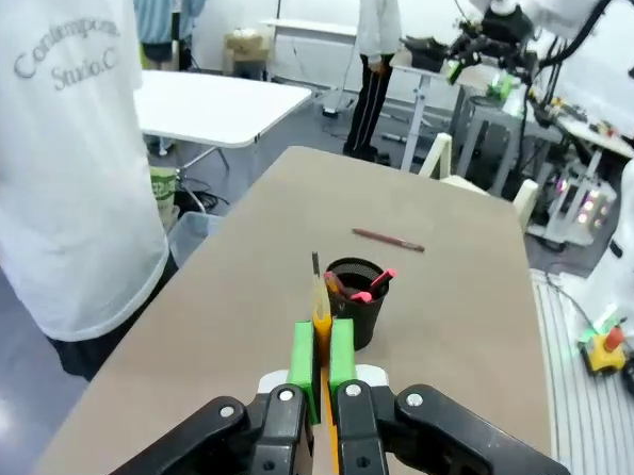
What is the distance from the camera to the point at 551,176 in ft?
7.82

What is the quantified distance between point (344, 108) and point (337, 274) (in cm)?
363.0

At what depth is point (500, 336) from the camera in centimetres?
55.4

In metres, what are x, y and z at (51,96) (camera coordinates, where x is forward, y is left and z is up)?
(0.371, 0.323, 0.172)

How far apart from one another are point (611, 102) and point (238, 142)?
246.3 cm

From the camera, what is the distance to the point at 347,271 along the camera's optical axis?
516 mm

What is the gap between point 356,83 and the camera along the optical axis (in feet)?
13.04

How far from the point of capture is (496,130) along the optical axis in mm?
2616

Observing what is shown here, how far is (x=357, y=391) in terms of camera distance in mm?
104

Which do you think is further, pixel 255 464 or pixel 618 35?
pixel 618 35

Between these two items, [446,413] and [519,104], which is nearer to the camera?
[446,413]

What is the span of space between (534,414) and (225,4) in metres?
4.86

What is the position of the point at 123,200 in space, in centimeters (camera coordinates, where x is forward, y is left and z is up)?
(55.0, 30.2, 5.8)

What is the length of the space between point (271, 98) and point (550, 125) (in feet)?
6.10

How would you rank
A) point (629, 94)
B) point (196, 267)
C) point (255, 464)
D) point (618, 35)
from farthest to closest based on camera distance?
point (618, 35), point (629, 94), point (196, 267), point (255, 464)

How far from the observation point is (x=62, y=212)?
1.464 feet

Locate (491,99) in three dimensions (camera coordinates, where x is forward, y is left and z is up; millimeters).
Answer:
(2304, -1169, 930)

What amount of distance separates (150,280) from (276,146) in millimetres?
2557

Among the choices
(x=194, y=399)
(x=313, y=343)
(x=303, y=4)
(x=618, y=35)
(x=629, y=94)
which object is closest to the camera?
(x=313, y=343)

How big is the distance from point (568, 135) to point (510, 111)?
1.489ft

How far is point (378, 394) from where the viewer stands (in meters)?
0.10

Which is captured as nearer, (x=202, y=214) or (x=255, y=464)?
(x=255, y=464)

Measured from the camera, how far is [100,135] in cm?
47.8
